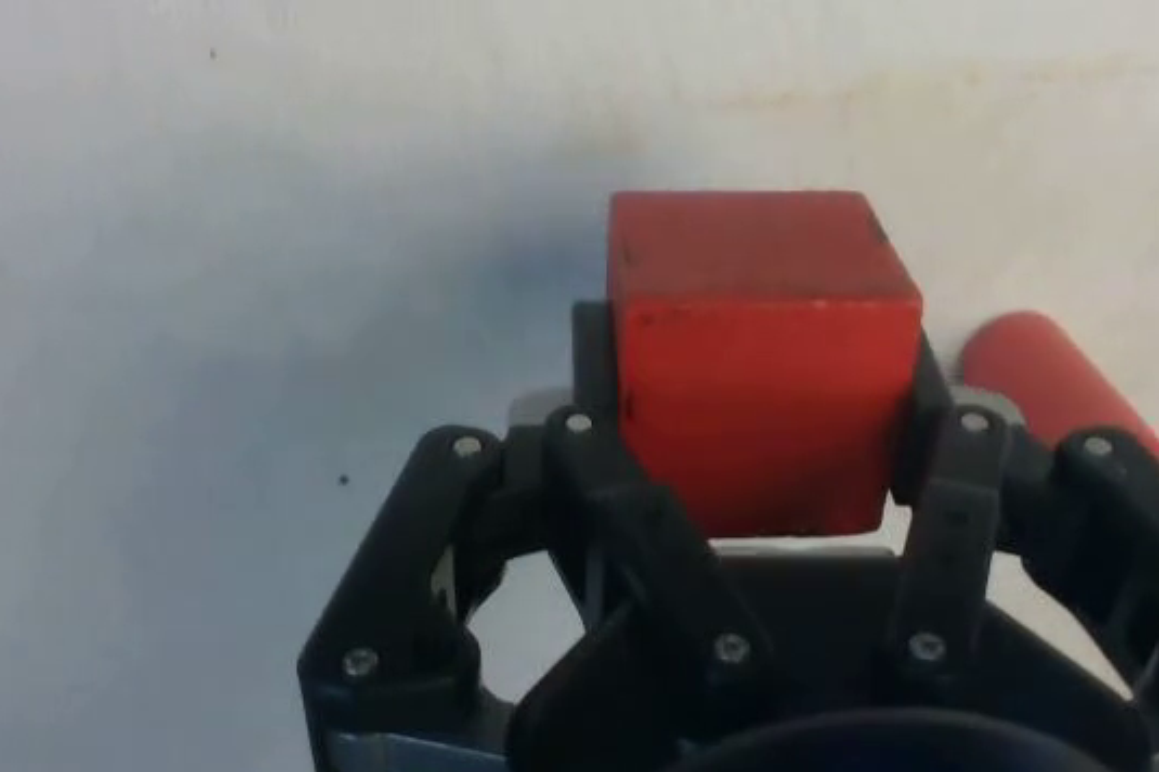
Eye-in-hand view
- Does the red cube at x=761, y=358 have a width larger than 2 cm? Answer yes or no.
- Yes.
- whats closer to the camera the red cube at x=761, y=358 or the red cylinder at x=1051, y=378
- The red cube.
